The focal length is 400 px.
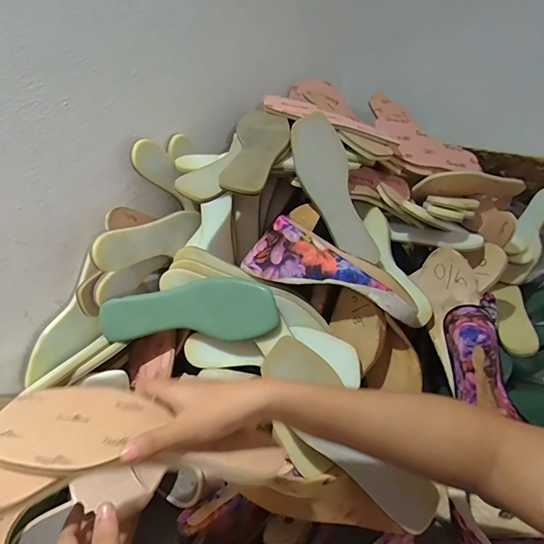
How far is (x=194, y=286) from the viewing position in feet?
1.743

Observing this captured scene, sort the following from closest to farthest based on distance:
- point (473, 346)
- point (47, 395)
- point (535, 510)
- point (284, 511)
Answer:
point (535, 510), point (47, 395), point (284, 511), point (473, 346)

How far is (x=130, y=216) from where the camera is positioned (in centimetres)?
55.9

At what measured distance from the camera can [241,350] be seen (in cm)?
53.7

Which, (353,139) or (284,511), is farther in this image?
(353,139)

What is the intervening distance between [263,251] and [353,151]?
23.9 cm

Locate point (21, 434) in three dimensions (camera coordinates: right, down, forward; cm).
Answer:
(-19.9, 12.9, 31.5)

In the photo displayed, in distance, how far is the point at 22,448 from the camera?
1.002 ft

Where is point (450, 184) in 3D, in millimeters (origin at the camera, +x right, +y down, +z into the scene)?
(332, -163, 738)

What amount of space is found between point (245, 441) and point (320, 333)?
0.205m

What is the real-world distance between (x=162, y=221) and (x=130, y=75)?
0.194 meters

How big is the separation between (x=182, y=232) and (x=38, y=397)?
0.318 m

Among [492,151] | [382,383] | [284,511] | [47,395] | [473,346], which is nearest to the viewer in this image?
[47,395]

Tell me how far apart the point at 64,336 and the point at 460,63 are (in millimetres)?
770

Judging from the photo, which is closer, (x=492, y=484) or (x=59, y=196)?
(x=492, y=484)

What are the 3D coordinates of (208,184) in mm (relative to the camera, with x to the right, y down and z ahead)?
(-80, -111, 502)

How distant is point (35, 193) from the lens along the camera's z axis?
1.568 ft

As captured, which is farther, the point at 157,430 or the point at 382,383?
the point at 382,383

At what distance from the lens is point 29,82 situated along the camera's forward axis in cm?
43.7

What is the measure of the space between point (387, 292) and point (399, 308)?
0.031m

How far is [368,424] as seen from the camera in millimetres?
332

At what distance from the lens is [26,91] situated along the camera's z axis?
1.436 ft

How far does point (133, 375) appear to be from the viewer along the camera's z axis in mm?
581
